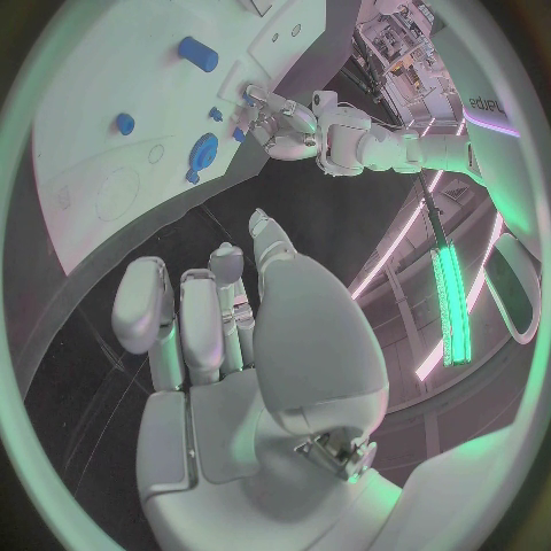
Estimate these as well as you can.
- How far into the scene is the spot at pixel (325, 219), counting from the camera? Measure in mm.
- 1173 mm.
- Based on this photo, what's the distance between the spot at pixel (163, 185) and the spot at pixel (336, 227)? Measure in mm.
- 1252 mm.
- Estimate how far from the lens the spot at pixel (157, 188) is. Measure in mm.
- 192 mm.
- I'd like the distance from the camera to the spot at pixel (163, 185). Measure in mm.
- 200 mm.
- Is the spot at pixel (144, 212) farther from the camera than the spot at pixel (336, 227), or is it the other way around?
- The spot at pixel (336, 227).
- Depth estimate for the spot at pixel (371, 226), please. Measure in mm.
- 1203 mm.
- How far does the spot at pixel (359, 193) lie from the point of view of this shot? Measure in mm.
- 1112 mm.
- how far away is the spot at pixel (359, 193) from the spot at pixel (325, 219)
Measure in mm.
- 373 mm.
